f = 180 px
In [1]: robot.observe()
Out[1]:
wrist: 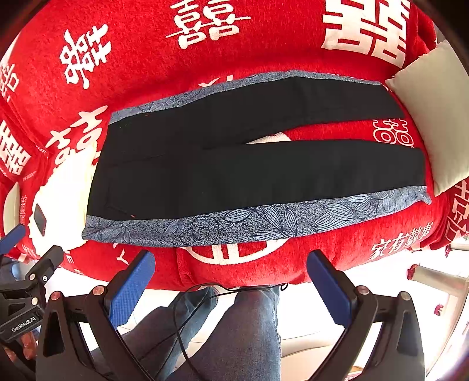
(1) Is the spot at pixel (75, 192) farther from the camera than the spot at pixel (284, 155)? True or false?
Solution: True.
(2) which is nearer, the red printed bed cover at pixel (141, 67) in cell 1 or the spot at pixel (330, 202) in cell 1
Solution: The spot at pixel (330, 202) in cell 1.
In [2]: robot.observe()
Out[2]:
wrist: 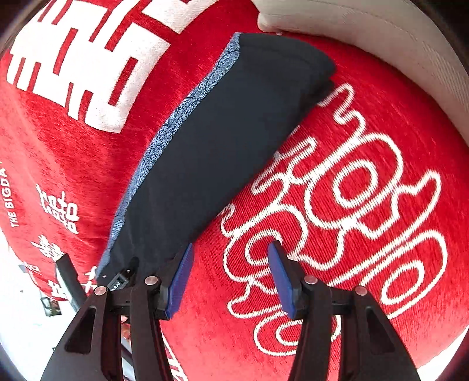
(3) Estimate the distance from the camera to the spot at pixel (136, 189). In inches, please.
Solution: Approximately 11 inches.
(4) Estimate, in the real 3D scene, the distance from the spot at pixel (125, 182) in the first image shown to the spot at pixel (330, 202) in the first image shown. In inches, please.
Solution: Approximately 16 inches.
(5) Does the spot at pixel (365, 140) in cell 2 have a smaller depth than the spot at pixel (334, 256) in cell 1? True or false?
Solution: True.
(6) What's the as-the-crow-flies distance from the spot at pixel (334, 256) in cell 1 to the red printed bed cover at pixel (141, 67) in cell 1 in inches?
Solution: Approximately 25 inches.
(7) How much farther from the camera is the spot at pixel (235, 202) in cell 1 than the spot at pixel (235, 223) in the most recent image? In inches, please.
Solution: 6 inches.
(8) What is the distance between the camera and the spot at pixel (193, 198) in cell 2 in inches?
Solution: Approximately 7 inches.
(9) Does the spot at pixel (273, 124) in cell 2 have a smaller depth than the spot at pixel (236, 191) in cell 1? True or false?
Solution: True.
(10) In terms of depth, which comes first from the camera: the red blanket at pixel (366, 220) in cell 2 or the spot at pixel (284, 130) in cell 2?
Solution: The red blanket at pixel (366, 220) in cell 2.
